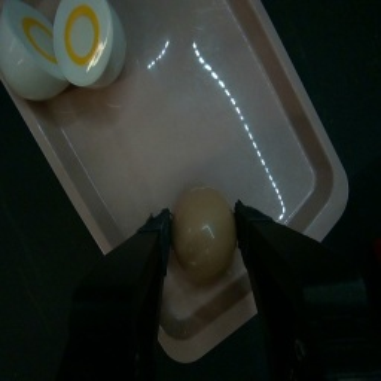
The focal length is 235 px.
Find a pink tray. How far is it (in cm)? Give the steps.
Location: (283, 134)
Endpoints: (67, 194), (299, 78)
Apparent span = √((299 - 67)² + (194 - 78)²) = 259 px
Real span ≈ 16.1 cm
Depth = focal length · real span / apparent span = 235 · 16.1 / 259 = 14.6 cm
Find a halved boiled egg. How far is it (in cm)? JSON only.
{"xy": [57, 42], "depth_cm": 12.8}
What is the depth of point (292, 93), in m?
0.151
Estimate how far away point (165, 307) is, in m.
0.160
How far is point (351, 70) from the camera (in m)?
0.165
